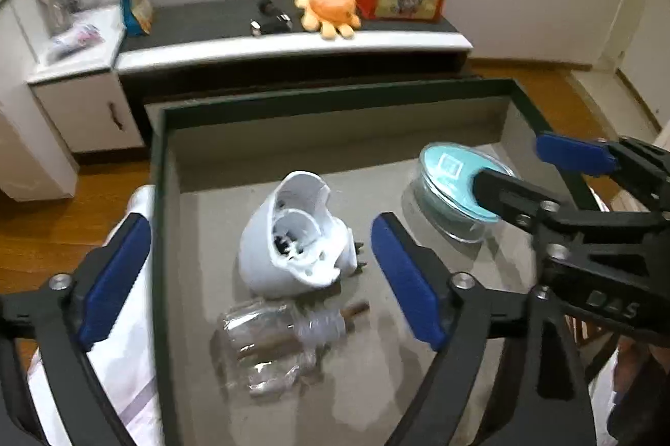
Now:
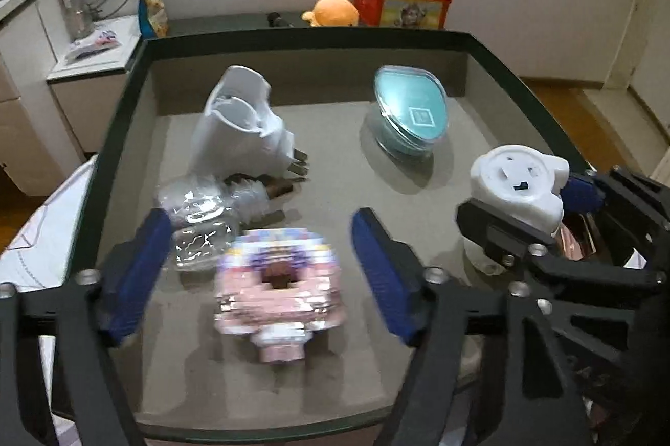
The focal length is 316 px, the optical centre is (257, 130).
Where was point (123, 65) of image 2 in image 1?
[108, 65]
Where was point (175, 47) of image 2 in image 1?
[196, 115]
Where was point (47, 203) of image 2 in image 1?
hidden
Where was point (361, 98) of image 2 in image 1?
[401, 158]
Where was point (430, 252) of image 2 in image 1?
hidden
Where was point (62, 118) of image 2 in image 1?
[47, 121]
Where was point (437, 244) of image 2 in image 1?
hidden
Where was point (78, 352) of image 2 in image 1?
on the gripper
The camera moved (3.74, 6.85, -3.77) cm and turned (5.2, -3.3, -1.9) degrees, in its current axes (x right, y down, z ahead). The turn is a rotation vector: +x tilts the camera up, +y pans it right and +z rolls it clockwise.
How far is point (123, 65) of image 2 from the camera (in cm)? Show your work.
Match in image 1: (108, 65)
Lens distortion: too large to triangulate
Depth ≈ 83.3 cm
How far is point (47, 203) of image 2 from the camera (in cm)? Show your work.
Match in image 1: hidden, so can't triangulate
Depth ≈ 17.8 cm
